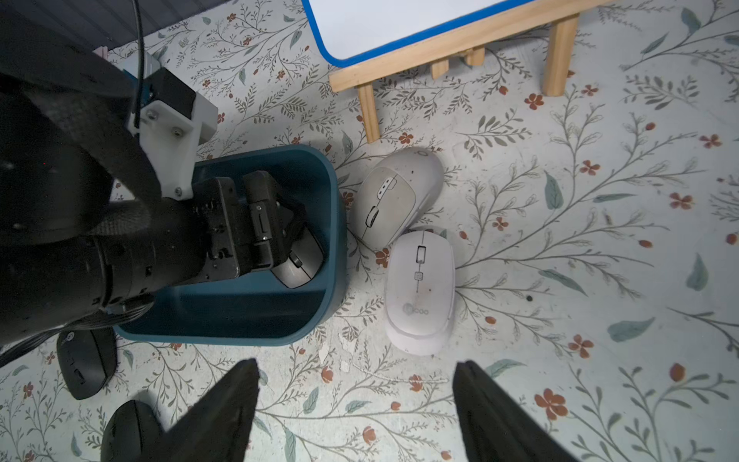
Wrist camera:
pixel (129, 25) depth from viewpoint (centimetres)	52.5
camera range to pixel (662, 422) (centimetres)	17.5
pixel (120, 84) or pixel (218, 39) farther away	pixel (218, 39)
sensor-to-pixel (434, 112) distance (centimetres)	28.6
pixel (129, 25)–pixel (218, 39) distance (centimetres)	26.3
